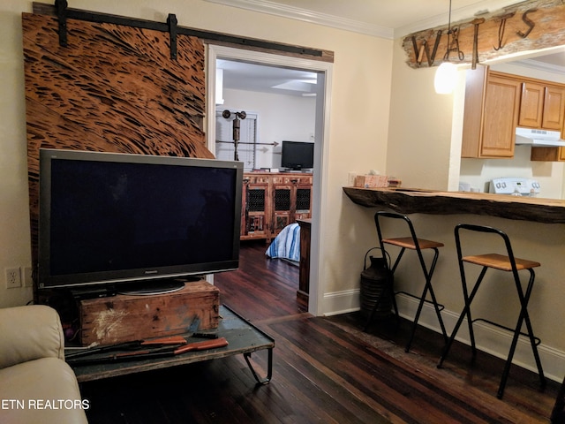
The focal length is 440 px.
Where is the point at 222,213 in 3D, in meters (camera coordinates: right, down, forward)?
(-0.36, 0.01, 2.65)

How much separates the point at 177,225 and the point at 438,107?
2.18 metres

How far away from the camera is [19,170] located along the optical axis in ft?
8.21

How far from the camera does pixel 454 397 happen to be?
2.41 m

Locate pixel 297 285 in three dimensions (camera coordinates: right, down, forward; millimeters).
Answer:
(158, 755, 4512)

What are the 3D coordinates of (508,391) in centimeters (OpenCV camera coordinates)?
(127, 101, 248)

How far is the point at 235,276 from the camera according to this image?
4.79m

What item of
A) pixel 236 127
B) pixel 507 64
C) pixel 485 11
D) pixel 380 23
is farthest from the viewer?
pixel 236 127

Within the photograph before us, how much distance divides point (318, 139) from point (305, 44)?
0.72 meters

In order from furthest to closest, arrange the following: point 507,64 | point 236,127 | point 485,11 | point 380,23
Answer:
point 236,127, point 507,64, point 380,23, point 485,11

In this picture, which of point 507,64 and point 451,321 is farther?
point 507,64

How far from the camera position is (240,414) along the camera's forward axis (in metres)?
2.19

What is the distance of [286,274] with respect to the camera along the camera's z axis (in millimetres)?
4969

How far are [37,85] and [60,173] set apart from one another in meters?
0.65

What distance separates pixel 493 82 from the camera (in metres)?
3.75

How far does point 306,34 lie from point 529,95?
2.22m

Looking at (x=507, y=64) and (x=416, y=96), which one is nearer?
(x=416, y=96)

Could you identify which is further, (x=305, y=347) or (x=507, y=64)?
(x=507, y=64)

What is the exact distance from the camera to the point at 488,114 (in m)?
3.76

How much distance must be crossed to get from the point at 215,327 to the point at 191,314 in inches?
7.3

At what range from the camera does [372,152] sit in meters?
3.75

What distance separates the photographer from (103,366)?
2096 millimetres

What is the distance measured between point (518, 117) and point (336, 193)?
1885 mm
